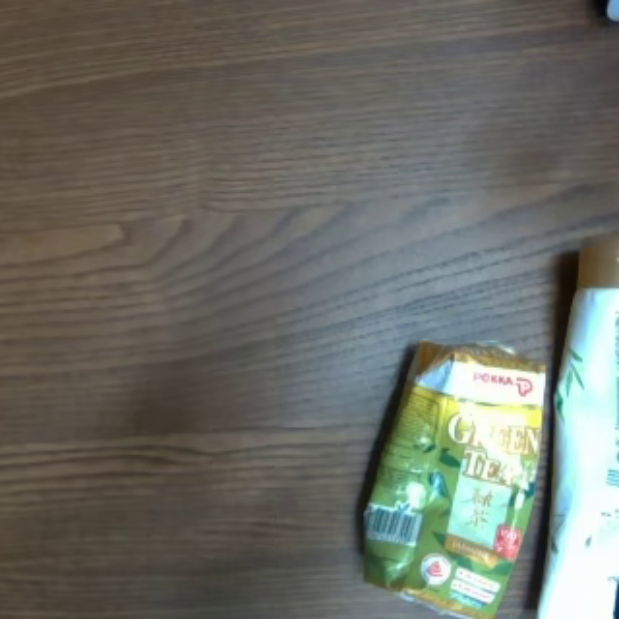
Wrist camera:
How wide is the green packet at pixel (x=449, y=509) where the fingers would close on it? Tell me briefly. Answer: To grasp the green packet at pixel (x=449, y=509), the gripper must open about 0.074 m.
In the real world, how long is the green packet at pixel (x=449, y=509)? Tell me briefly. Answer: The span of the green packet at pixel (x=449, y=509) along its longest direction is 0.128 m.
